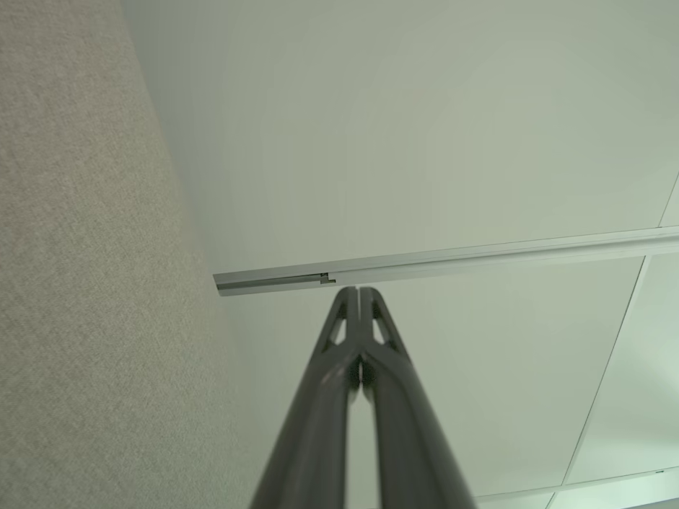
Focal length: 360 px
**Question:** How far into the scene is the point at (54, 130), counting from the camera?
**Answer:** It's 8.0 inches away.

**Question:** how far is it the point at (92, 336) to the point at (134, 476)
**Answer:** approx 4.0 inches

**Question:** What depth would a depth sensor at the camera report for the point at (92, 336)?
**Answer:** The depth is 8.4 inches.

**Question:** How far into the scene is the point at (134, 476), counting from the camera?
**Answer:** Depth: 9.4 inches.

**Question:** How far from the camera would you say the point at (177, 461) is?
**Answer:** The camera is 11.6 inches from the point at (177, 461).

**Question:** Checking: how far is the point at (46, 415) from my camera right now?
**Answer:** 7.0 inches, roughly.

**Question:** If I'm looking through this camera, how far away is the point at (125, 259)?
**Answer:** Close to 10.0 inches.

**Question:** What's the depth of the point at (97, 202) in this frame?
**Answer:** That's 9.2 inches.

